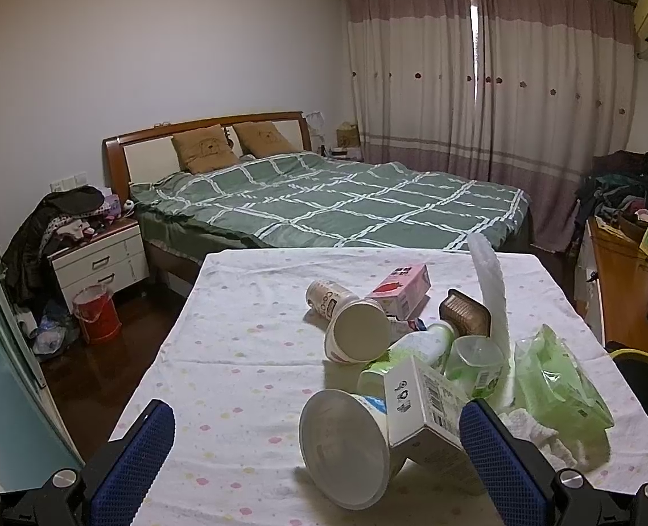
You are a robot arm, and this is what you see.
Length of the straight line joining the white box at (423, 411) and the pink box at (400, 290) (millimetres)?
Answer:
~245 millimetres.
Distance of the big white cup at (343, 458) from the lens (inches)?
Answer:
~9.5 inches.
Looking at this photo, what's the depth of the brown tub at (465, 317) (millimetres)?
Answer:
~371 millimetres.
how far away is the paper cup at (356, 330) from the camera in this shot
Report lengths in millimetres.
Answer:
~312 millimetres.
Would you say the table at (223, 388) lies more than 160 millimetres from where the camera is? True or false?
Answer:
True.
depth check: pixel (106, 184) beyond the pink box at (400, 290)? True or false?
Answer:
True.
